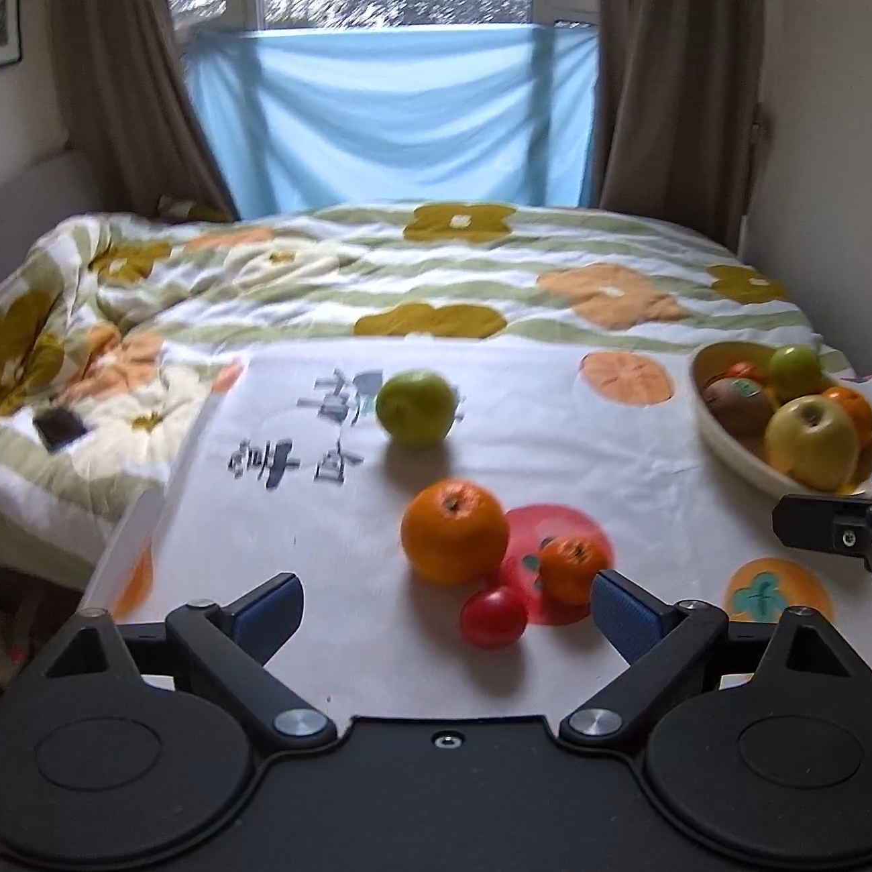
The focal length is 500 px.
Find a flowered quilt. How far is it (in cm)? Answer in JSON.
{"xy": [119, 319], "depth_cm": 84.5}
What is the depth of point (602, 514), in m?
0.298
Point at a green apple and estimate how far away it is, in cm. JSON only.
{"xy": [812, 443], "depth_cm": 25.8}
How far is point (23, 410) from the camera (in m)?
0.647
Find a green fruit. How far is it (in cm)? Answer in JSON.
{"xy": [793, 364], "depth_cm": 34.8}
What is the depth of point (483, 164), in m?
1.383
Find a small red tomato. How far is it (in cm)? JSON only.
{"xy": [496, 616], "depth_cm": 22.9}
